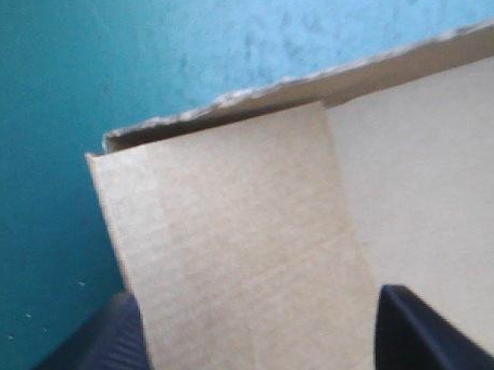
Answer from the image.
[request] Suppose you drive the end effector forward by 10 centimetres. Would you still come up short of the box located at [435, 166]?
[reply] Yes.
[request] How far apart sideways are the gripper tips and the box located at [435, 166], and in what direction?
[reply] 9.0 centimetres to the right.
